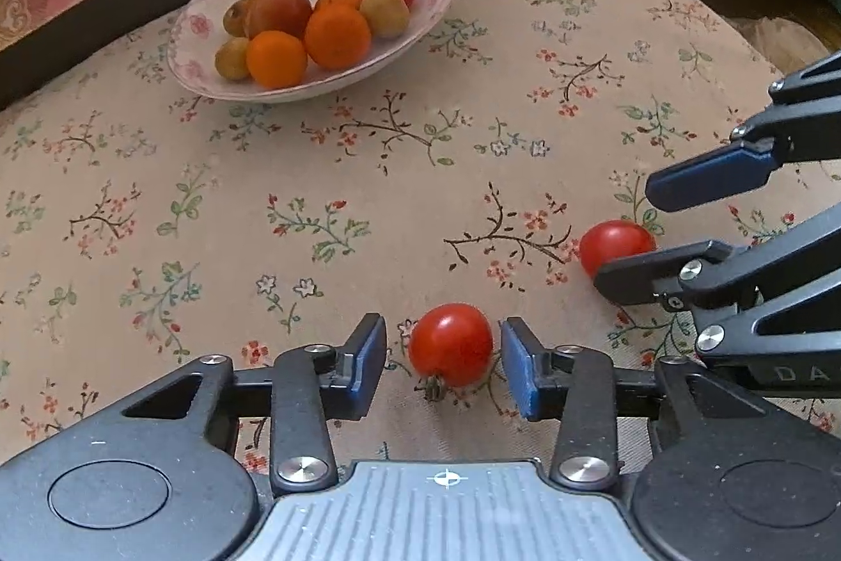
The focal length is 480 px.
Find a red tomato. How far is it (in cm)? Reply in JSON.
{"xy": [609, 239], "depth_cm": 17.3}
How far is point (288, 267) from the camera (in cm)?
19.6
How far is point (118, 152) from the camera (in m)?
0.241
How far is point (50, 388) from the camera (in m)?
0.160
